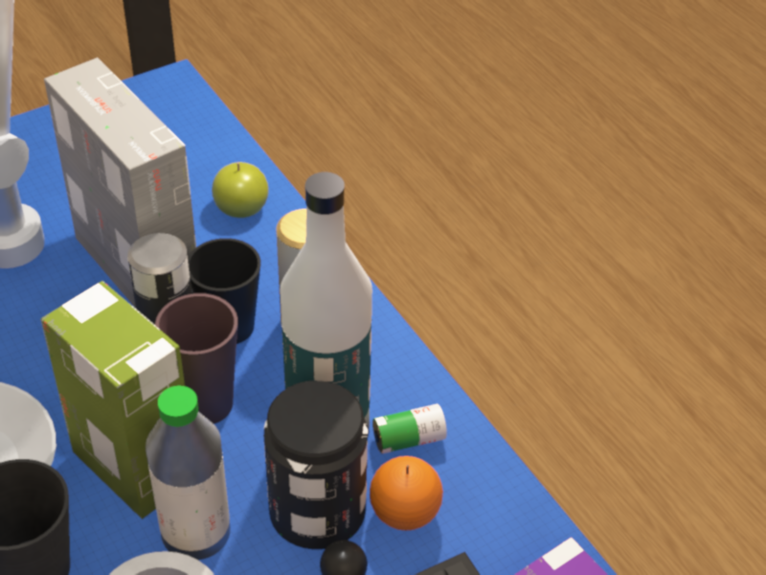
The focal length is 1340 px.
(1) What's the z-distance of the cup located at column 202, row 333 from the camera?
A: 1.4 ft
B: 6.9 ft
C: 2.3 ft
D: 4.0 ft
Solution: D: 4.0 ft
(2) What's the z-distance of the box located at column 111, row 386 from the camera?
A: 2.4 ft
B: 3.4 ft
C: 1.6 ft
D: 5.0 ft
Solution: B: 3.4 ft
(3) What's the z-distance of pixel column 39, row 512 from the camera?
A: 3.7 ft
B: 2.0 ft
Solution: A: 3.7 ft
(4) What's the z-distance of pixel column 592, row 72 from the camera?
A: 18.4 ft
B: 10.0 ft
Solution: B: 10.0 ft
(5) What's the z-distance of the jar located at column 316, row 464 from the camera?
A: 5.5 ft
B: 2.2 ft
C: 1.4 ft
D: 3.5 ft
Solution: D: 3.5 ft
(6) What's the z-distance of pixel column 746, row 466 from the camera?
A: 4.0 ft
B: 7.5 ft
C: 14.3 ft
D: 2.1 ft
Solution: B: 7.5 ft
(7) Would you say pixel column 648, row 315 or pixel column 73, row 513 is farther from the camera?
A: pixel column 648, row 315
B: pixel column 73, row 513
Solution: A: pixel column 648, row 315
